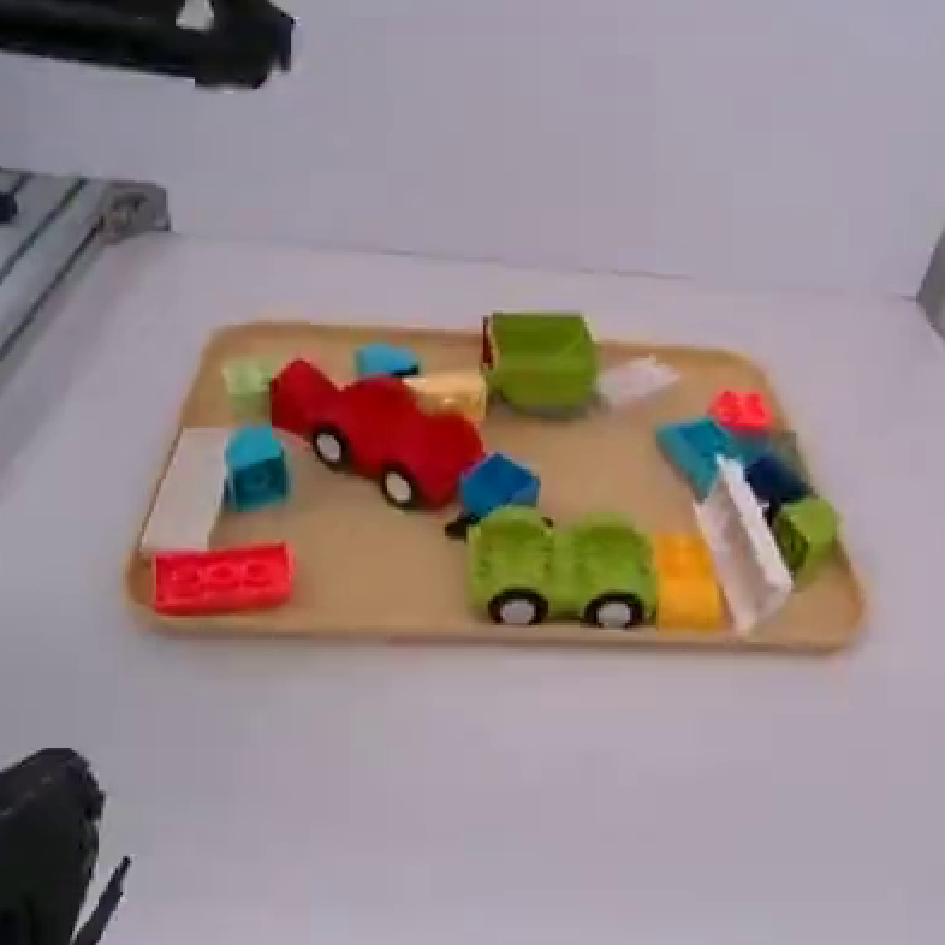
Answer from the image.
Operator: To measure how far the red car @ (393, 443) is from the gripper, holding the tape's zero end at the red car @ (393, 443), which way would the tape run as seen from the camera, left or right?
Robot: right
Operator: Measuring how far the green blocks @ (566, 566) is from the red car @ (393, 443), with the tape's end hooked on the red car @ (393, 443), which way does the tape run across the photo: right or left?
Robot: right
